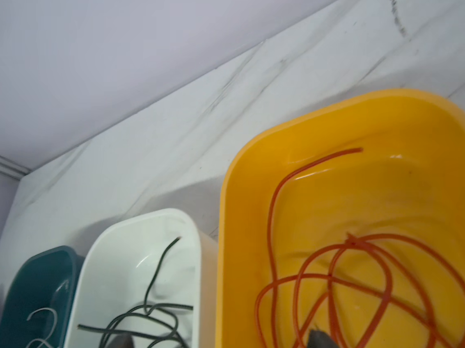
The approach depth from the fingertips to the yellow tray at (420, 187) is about 5 in.
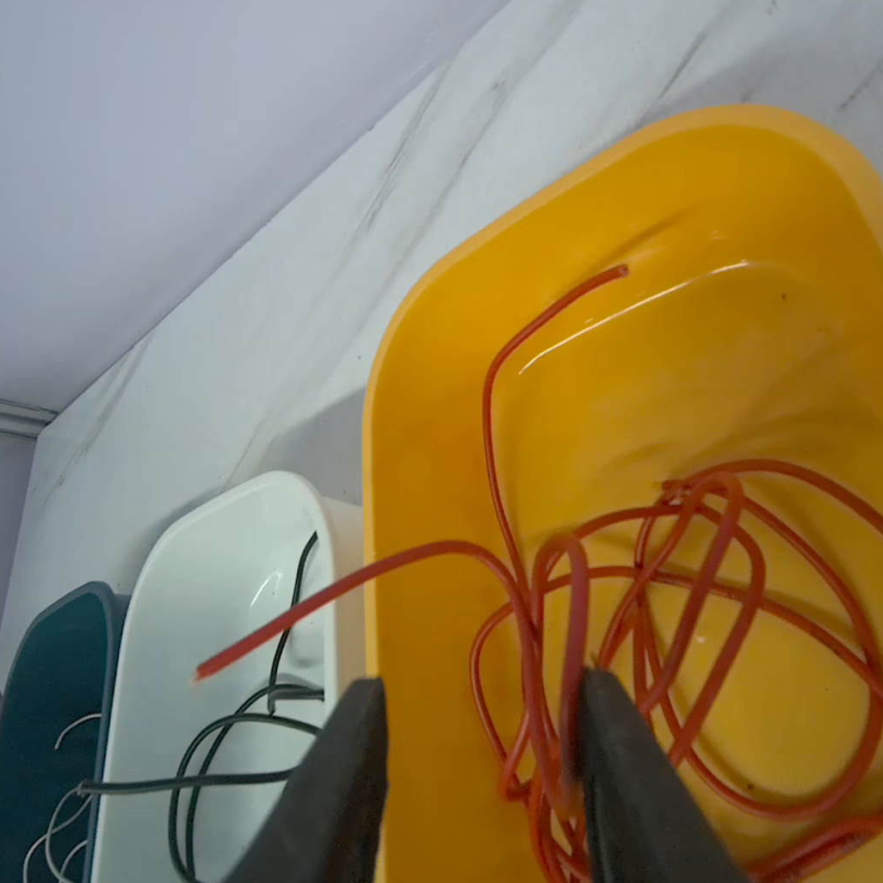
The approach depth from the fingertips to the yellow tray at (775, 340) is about 4 in.
